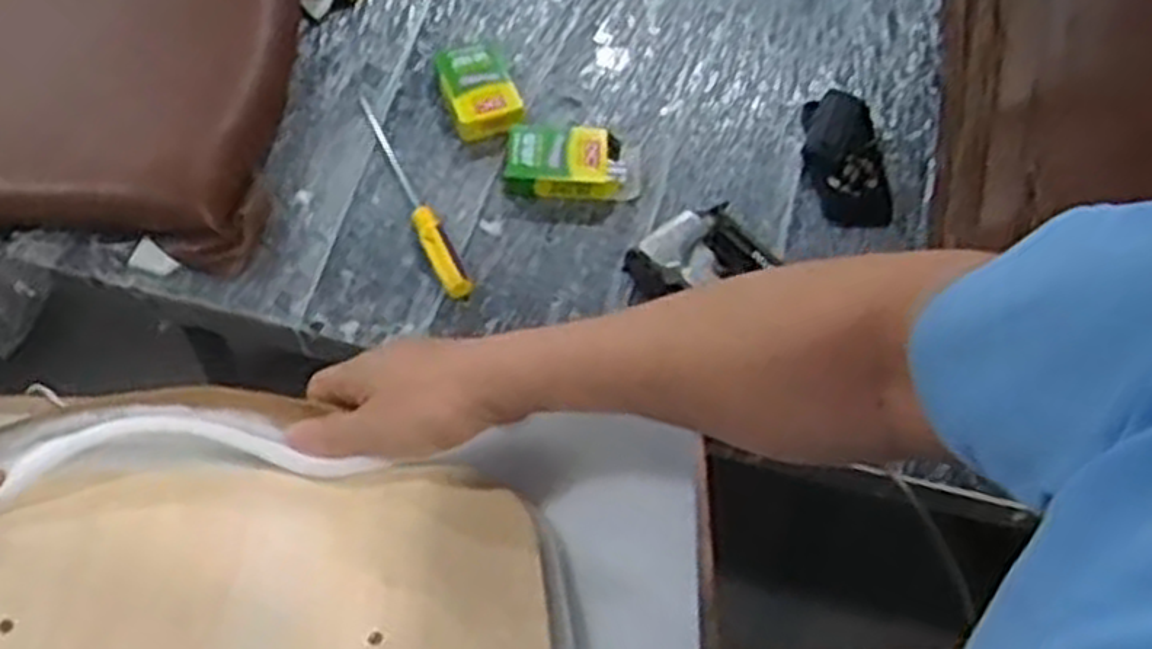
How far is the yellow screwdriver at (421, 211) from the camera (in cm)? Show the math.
Opposite edges: (359, 99), (465, 299)
Actual span across the view ≈ 24.2 cm
Apparent span = √((465 − 359)² + (299 − 99)²) = 226 px
Focal length ≈ 1100 px
Distance from the camera = focal length × actual span ÷ apparent span = 1100 × 24.2 ÷ 226 = 117.8 cm
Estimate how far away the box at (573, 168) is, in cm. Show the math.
Opposite edges: (503, 167), (628, 172)
Actual span across the view ≈ 13.8 cm
Apparent span = √((628 − 503)² + (172 − 167)²) = 125 px
Distance from the camera = focal length × actual span ÷ apparent span = 1100 × 13.8 ÷ 125 = 121.4 cm
